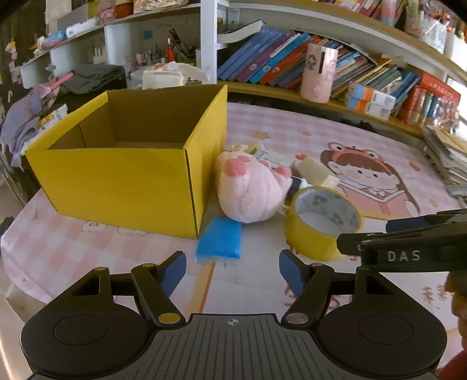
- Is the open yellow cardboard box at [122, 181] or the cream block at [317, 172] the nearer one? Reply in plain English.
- The open yellow cardboard box, it seems.
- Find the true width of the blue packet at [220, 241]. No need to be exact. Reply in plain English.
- I'd estimate 0.05 metres.
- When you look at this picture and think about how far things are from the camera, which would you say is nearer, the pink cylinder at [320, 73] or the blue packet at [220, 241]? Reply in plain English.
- The blue packet sits closer.
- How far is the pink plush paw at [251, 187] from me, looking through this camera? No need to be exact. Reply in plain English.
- Approximately 0.22 metres.
